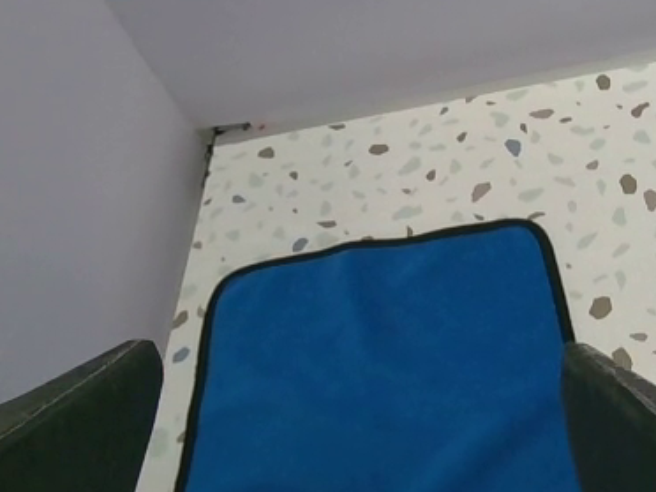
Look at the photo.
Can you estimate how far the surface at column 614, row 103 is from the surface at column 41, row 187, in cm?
46.0 centimeters
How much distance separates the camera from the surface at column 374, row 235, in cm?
56.9 centimeters
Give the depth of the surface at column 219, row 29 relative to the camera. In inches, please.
25.3 inches
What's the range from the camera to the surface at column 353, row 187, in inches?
24.0 inches
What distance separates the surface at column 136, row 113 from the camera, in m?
0.646 meters
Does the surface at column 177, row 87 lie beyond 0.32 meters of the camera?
yes
